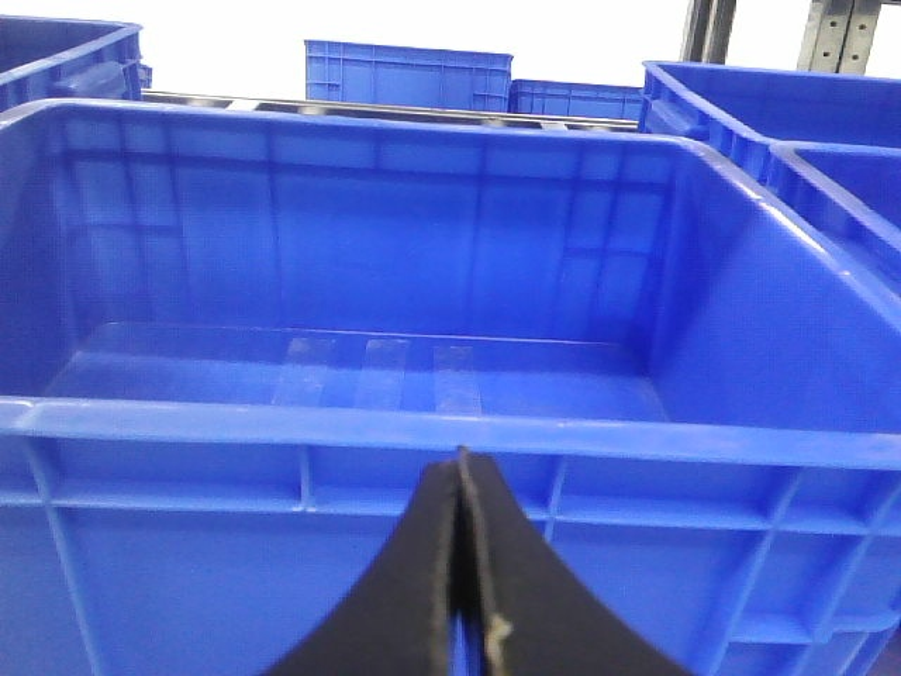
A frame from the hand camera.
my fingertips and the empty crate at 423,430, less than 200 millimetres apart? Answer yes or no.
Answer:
yes
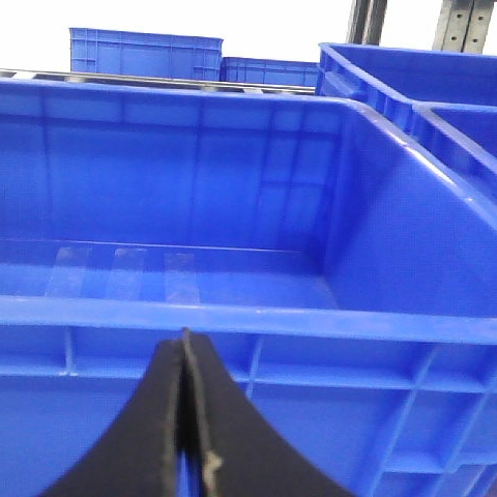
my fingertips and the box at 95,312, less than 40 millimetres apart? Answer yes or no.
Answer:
no
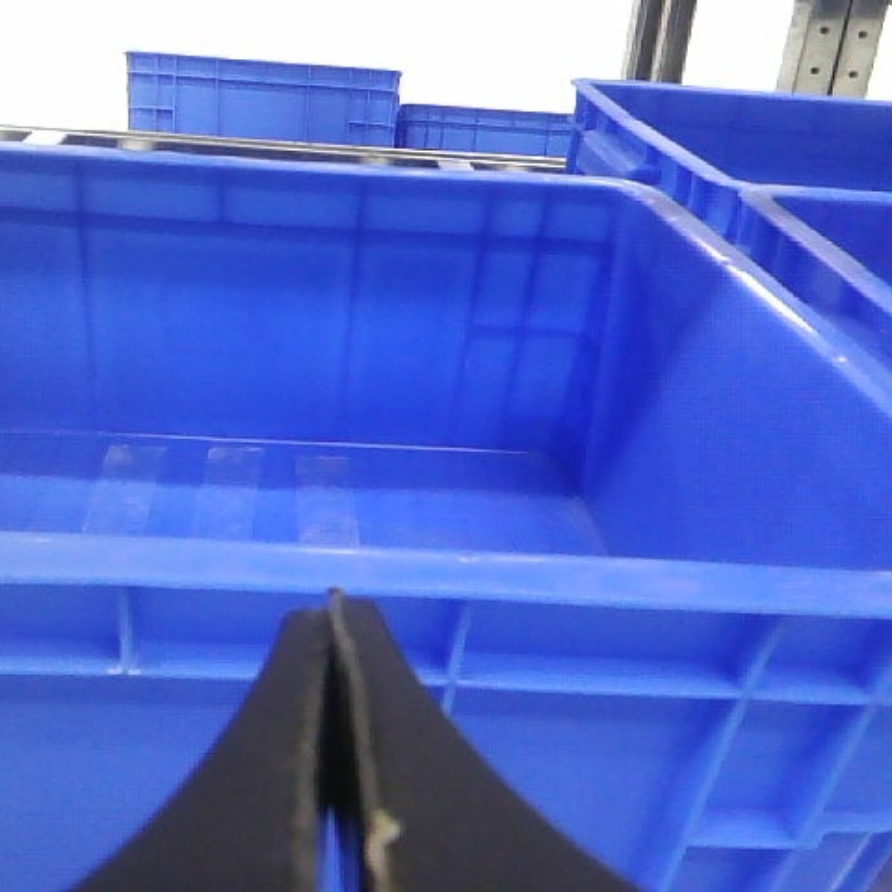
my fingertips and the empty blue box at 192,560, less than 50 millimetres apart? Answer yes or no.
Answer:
no
